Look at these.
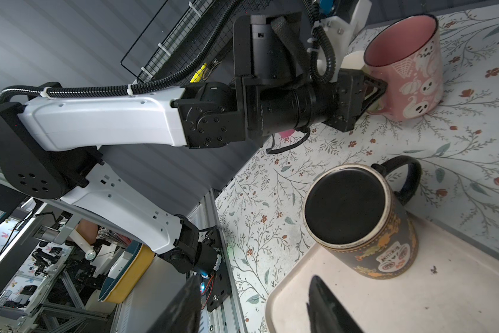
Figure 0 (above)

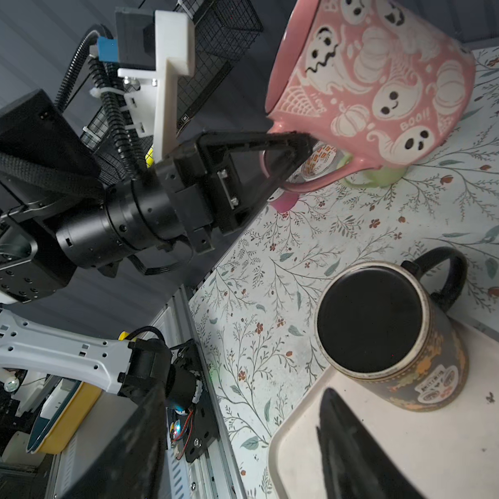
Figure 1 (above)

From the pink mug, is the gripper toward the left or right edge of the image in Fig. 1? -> left
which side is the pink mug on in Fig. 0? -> right
